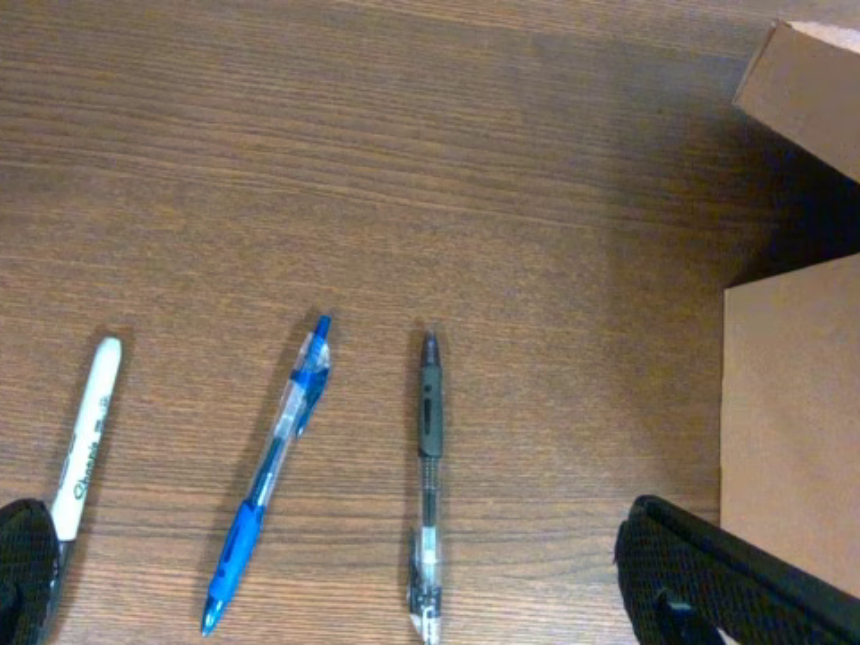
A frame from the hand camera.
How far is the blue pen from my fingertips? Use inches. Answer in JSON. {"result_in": 6.6}
